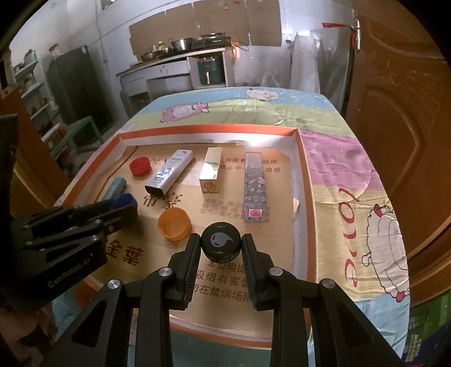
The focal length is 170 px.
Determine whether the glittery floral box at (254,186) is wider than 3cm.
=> no
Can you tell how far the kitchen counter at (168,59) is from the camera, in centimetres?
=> Somewhere near 116.1cm.
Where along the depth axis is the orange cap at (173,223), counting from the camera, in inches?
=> Looks like 6.0in.
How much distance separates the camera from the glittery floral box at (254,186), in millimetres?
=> It's 157mm away.
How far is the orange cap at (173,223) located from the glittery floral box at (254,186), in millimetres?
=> Approximately 81mm.
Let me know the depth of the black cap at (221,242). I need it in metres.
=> Close to 0.117m.
